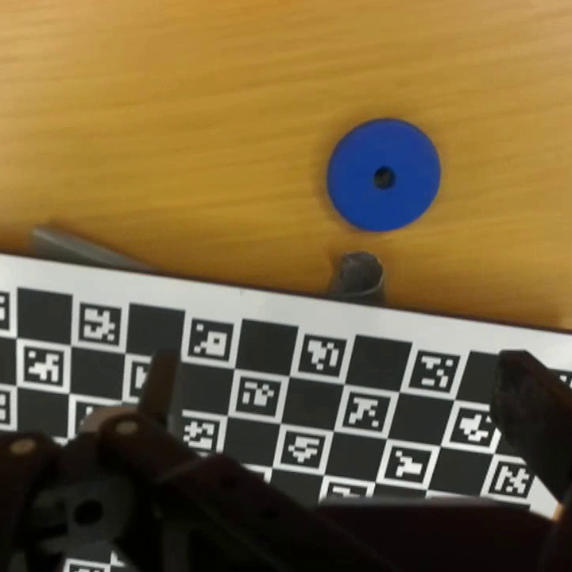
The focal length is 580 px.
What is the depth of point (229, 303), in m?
0.203
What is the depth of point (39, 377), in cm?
21.9
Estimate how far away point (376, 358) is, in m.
0.208
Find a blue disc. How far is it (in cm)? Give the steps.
Position in the image: (354, 165)
Opposite edges: (326, 175), (441, 175)
Size in the image = 441 − 326 = 115 px
True size ≈ 3.8 cm
Distance from the camera = focal length × true size ÷ size in the image = 580 × 3.8 ÷ 115 = 19.2 cm
